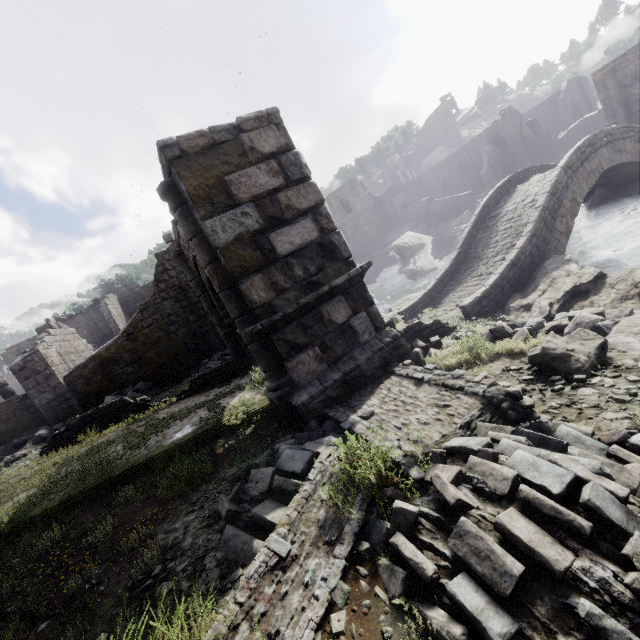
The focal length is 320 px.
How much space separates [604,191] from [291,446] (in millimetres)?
22073

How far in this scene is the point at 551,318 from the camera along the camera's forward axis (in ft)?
28.0

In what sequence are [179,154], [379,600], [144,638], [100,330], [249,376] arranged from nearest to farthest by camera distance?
1. [379,600]
2. [144,638]
3. [179,154]
4. [249,376]
5. [100,330]

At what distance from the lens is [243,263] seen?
6.25 m

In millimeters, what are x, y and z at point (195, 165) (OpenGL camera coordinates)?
(-2354, 2921, -6051)

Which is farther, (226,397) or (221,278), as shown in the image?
(226,397)

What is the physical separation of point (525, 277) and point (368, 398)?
31.2ft

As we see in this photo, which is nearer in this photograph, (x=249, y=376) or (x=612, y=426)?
(x=612, y=426)

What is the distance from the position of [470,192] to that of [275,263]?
3803 cm

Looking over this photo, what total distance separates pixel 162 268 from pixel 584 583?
57.6 ft

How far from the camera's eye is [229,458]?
6.52m

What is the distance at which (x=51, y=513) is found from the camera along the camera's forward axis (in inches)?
252

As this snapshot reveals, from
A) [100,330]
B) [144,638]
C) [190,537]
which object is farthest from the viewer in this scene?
[100,330]

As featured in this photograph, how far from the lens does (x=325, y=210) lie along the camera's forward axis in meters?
7.04

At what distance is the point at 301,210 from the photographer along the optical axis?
22.1 feet

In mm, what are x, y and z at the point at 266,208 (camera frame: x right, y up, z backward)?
(-1095, 2281, -6547)

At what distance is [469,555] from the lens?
2.76 meters

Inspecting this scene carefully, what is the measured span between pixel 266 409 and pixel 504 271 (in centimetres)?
984

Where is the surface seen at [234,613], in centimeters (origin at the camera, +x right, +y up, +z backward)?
(-79, -271, -296)

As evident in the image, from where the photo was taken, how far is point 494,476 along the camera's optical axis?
3.25 m

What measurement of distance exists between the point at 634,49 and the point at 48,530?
36773mm

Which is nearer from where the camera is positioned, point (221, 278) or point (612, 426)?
point (612, 426)

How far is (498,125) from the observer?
3359 centimetres
